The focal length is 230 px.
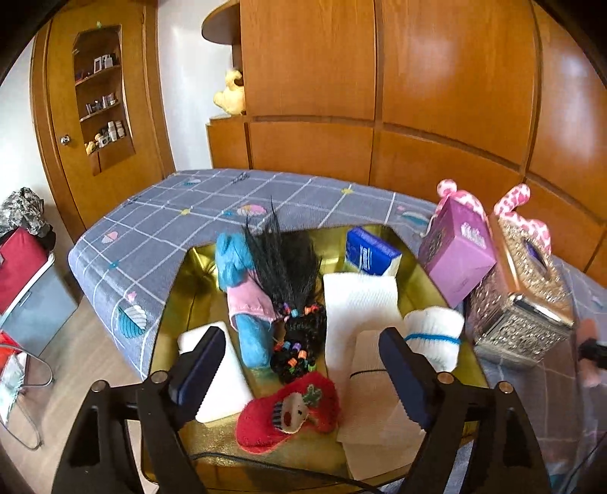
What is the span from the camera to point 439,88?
329 millimetres

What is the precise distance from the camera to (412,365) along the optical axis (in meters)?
0.076

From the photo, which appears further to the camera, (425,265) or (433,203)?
(433,203)

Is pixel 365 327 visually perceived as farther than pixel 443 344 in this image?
Yes

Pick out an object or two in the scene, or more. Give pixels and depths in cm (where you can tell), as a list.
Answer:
- red felt slipper (292,410): 14.3 cm
- pink dress (243,289): 21.6 cm
- gold tray (182,293): 25.5 cm
- white foam block (224,384): 18.3 cm
- glittery tissue box (520,304)
- purple box (459,255): 20.2 cm

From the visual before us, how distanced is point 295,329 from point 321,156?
513 millimetres

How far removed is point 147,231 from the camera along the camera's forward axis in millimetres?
435

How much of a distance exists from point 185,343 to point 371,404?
0.187 meters

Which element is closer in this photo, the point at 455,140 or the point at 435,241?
the point at 435,241

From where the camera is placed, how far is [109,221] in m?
0.508

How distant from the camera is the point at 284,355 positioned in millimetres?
192

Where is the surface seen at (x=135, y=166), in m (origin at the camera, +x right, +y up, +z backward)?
(-1.271, 0.752, -1.341)

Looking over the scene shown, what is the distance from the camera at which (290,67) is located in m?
0.444

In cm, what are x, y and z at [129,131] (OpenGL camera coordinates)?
(-130.8, 101.9, -120.4)

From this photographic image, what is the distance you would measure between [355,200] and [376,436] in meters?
0.438

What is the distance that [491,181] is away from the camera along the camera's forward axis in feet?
1.269

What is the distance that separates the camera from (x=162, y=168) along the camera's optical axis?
1574 millimetres

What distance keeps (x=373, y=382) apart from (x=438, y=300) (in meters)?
0.110
